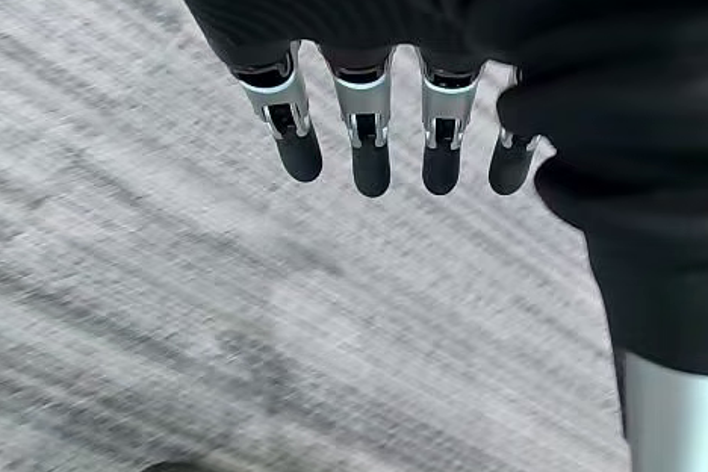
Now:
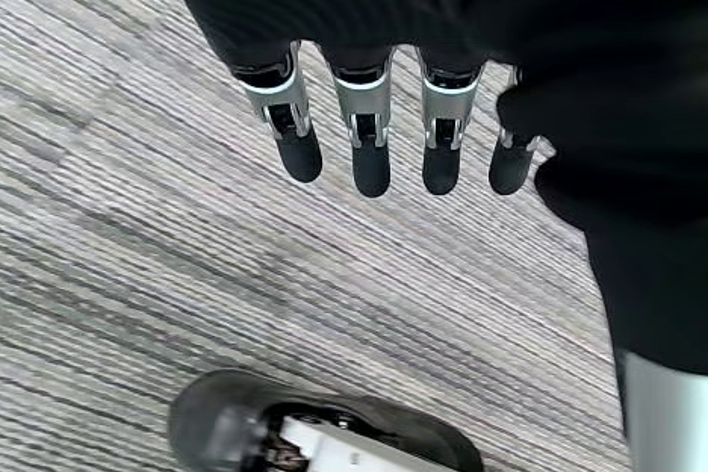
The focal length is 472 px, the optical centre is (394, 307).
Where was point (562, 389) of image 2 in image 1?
[539, 468]
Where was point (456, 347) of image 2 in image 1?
[428, 426]
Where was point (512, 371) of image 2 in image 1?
[487, 450]
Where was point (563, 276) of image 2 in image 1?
[542, 347]
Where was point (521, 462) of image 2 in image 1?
out of view
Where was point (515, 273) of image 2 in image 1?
[491, 345]
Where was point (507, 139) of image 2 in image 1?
on the gripper
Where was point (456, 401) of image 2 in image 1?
out of view
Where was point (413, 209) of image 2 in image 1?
[386, 281]
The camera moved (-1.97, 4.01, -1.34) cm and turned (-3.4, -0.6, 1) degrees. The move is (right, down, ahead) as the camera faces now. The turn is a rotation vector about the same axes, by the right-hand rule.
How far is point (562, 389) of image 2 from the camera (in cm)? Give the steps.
Same point in image 1: (539, 468)
Lens distortion: small
Corrected for the turn = (539, 468) rotated by (3.4, 0.6, -1) degrees = (544, 435)
Disparity in y = 435 - 389 = 46 px
Pixels from centre = 435 - 307 = 128 px
Depth = (focal length * move down - pixels from centre * move ahead) / disparity = (472 * 4.01 - 128 * (-1.34)) / 46 = (1892.72 - (-171.52)) / 46 = 2064.24 / 46 = 44.9 cm
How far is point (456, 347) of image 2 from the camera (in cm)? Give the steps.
Same point in image 1: (428, 426)
Lens distortion: small
Corrected for the turn = (428, 426) rotated by (3.4, 0.6, -1) degrees = (434, 396)
Disparity in y = 396 - 347 = 49 px
Pixels from centre = 396 - 307 = 89 px
Depth = (focal length * move down - pixels from centre * move ahead) / disparity = (472 * 4.01 - 89 * (-1.34)) / 49 = (1892.72 - (-119.26)) / 49 = 2011.98 / 49 = 41.1 cm
